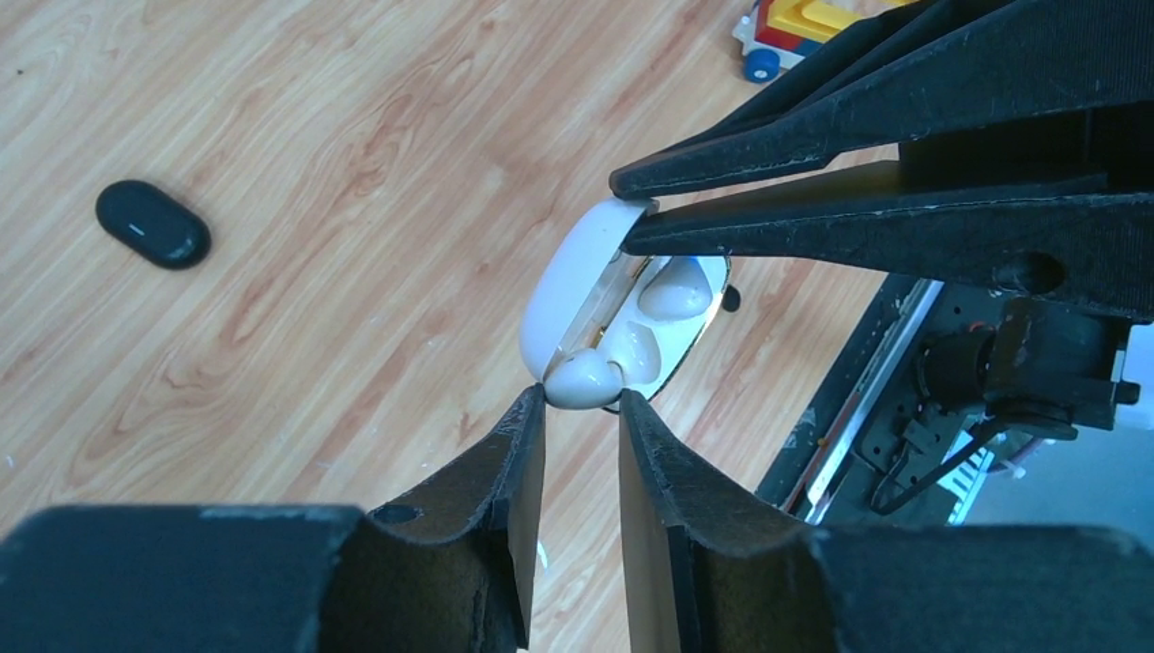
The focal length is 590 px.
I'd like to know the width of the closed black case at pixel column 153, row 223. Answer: about 3.8 cm
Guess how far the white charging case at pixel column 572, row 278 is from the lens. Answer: about 14.3 cm
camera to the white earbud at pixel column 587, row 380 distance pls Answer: about 14.8 cm
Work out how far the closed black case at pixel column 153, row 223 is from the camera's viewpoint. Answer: about 35.3 cm
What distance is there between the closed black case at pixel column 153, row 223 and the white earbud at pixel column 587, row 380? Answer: about 34.2 cm
